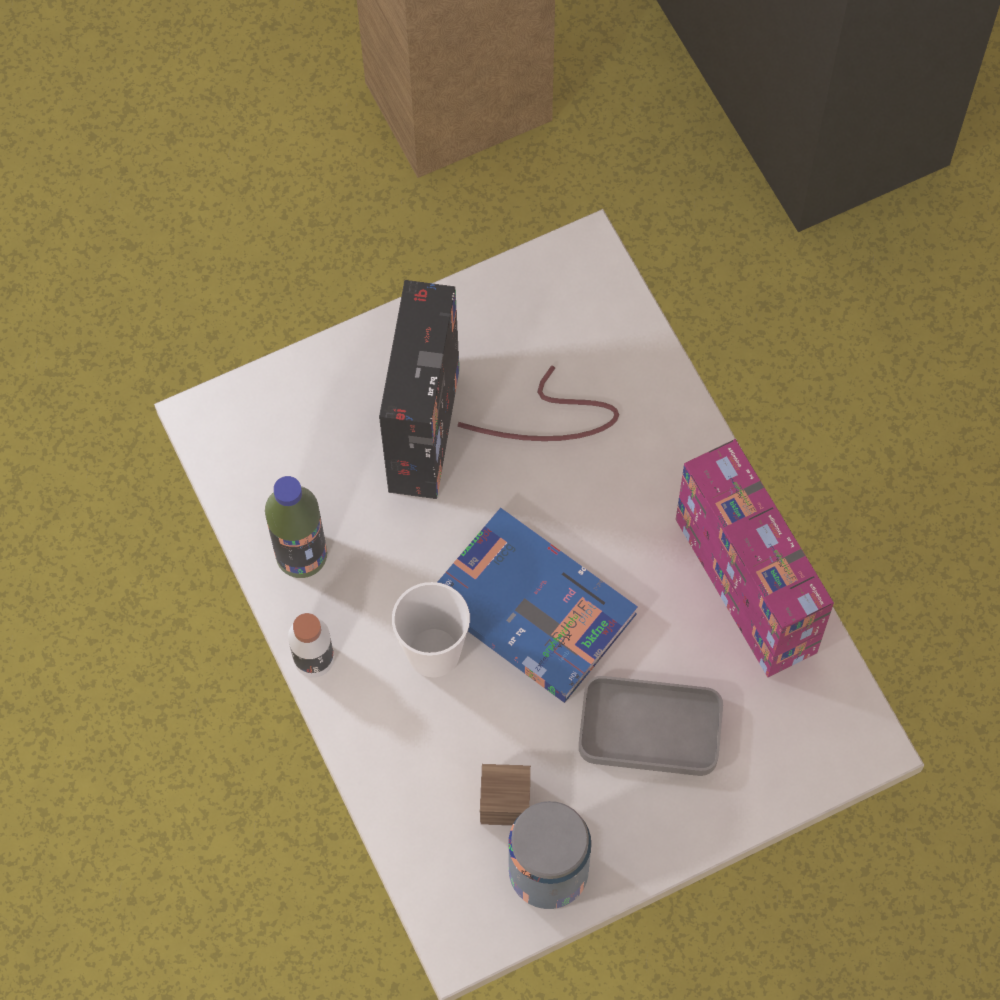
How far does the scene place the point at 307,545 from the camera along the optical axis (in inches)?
108.01

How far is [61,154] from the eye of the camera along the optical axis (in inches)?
161.67

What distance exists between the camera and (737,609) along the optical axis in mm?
2765

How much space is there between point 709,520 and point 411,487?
35.7 cm

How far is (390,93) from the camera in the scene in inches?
157.26

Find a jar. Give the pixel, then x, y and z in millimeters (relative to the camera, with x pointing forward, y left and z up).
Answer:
(549,855), at (2559, -51, -366)

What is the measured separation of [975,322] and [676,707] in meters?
1.436

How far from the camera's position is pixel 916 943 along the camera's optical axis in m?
3.586

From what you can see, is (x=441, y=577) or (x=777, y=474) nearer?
(x=441, y=577)

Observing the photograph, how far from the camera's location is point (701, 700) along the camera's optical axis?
276.2 centimetres

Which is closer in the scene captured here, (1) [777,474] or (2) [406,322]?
(2) [406,322]

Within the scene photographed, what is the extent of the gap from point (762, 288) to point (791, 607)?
1445mm

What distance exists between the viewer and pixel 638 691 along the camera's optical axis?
2767mm

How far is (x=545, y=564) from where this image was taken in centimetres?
280.4

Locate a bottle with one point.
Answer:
(295,528)

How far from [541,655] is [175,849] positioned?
1083 mm

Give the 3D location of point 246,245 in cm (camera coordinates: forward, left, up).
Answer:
(403.8, 41.2, 41.4)

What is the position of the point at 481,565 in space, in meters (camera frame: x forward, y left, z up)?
(2.804, 0.021, -0.074)

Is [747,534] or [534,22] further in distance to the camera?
[534,22]
